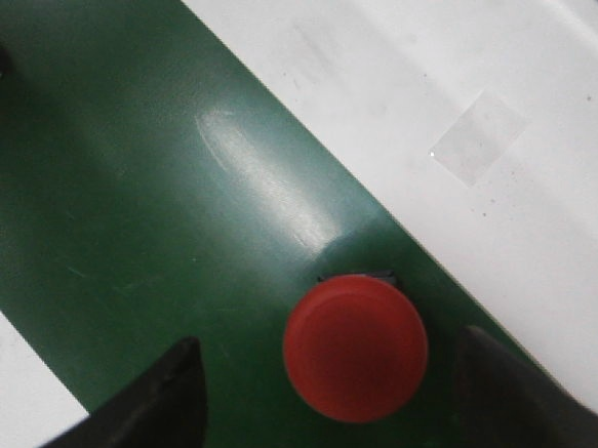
(1) If we only count the gripper's forward direction, how far is the red button from the fingertips?
Solution: about 1.5 cm
(2) how far left or right do the fingers have to go to be in line with the red button
Solution: right: 0.5 cm
